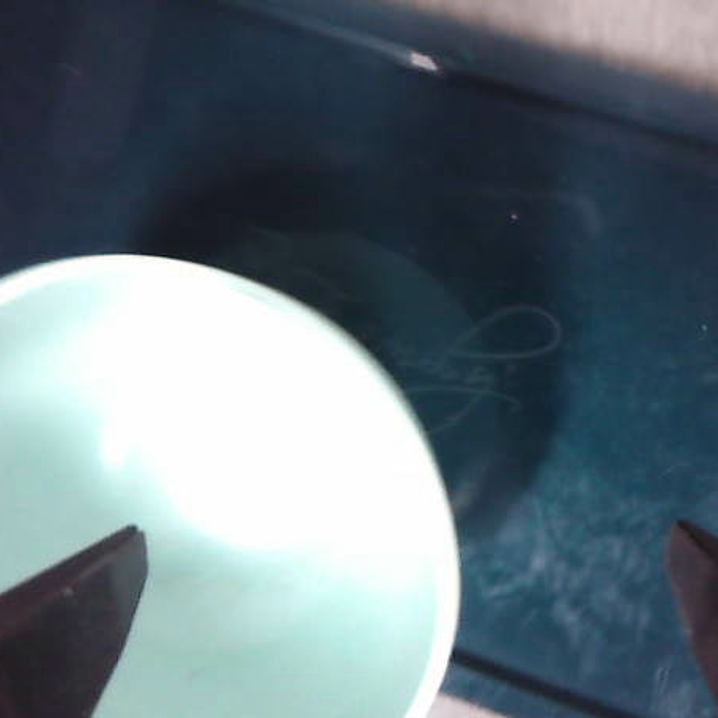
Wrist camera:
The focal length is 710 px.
Operator: Does the hand's line of travel pass the dark flat plate @ (646, 396) at a distance of 1 inch or less? Return a boolean.
Robot: False
Operator: how far do the fingers have to go forward to get to the mint-green bowl @ (159, 521)
Use inches. Digits only.
Robot: 2.5
Operator: How far should the end effector advance along its axis to be level with the dark flat plate @ (646, 396) in inches? Digits only.
Robot: 2.1
Operator: how far left or right do the fingers have to go to be in line with the mint-green bowl @ (159, 521)
Use inches.
Robot: left 2.7
